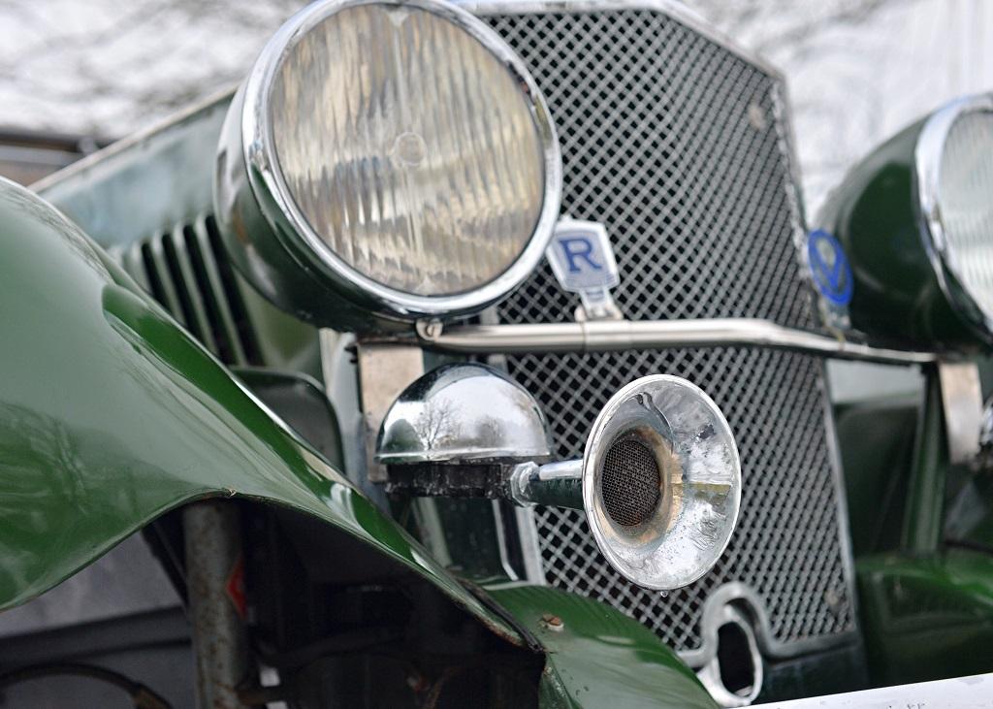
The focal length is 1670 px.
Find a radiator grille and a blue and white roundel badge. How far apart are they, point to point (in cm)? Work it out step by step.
Radiator grille: at (687, 258), depth ~ 134.3 cm
Blue and white roundel badge: at (829, 267), depth ~ 142.8 cm
Offset across the image ~ 13.2 cm
Depth offset = 142.8 - 134.3 = 8.5 cm
Total distance = sqrt(offset across the image**2 + depth offset**2) = sqrt(13.2**2 + 8.5**2) = 15.7 cm
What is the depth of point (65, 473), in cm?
87.5
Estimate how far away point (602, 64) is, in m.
1.362
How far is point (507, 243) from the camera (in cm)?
115.3
